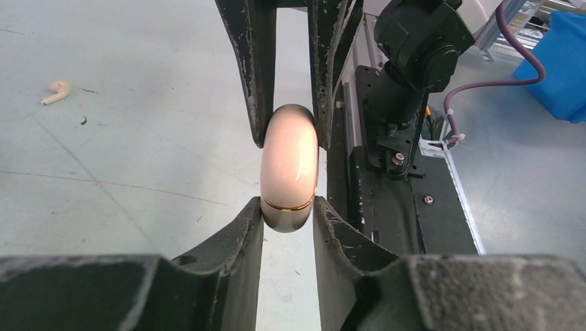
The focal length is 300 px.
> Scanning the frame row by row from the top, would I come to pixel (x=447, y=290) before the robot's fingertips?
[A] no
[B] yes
A
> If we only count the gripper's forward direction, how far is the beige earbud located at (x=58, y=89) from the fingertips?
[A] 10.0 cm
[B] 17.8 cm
B
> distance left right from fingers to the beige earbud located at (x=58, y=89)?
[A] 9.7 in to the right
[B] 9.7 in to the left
B
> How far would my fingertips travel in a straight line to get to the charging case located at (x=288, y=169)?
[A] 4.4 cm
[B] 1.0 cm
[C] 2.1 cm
A
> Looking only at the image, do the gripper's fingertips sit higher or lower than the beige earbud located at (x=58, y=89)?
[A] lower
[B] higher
A
